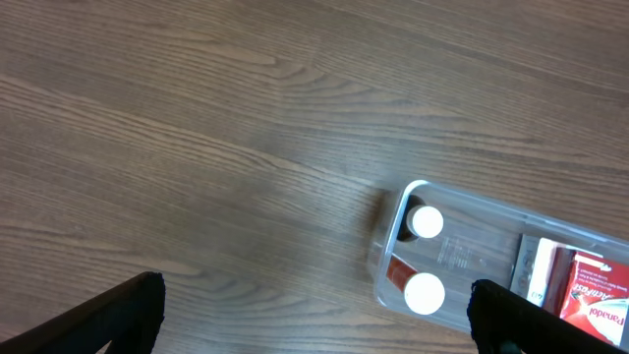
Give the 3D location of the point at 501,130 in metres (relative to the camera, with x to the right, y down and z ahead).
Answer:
(0.249, -0.064, 0.425)

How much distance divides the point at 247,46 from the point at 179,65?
8.9 cm

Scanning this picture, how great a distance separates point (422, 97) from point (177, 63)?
12.55 inches

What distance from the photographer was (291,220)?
0.40m

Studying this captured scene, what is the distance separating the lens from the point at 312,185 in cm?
40.5

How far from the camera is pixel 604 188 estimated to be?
43.0 centimetres

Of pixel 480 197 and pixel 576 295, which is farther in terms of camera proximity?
pixel 480 197

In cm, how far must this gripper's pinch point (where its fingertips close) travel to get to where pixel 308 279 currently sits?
31.8

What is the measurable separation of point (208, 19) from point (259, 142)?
0.17 m

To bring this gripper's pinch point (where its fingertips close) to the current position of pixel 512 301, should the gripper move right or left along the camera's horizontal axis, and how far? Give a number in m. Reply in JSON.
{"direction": "right", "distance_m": 0.049}

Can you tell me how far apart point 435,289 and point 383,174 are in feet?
0.58

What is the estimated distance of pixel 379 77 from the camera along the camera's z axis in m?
0.42

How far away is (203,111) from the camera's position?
402 mm

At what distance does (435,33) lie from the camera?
426 millimetres

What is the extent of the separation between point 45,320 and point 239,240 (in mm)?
247

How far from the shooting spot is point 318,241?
40.2 centimetres

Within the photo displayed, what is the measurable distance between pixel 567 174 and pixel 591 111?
0.10 meters

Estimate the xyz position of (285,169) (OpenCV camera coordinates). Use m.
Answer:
(-0.038, -0.010, 0.404)

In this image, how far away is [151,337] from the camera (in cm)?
8.9

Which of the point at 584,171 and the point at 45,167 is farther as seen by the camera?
the point at 584,171

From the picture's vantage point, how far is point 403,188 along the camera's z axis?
16.25 inches

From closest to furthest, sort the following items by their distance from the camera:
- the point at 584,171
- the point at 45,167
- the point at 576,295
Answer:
the point at 576,295
the point at 45,167
the point at 584,171

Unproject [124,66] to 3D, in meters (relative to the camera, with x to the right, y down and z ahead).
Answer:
(-0.241, -0.140, 0.399)

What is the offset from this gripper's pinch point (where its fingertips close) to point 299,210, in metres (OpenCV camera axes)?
(-0.020, 0.008, 0.307)

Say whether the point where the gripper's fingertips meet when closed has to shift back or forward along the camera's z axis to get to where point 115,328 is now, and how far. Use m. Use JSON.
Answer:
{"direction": "back", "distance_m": 0.022}

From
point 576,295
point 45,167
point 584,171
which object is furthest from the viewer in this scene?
point 584,171
